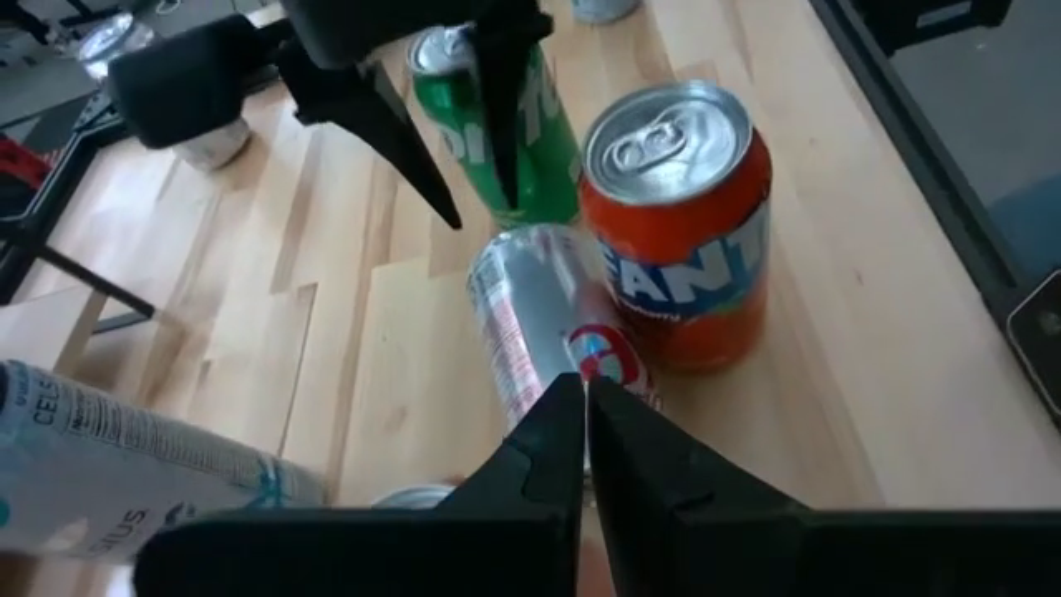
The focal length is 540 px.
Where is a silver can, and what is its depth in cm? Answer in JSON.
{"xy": [539, 299], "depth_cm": 23.1}
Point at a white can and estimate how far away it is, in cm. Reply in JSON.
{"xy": [208, 151], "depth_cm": 48.5}
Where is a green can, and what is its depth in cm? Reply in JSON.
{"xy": [440, 50], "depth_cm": 24.5}
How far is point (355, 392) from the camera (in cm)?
31.7
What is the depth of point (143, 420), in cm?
21.0
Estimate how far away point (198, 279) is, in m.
0.426
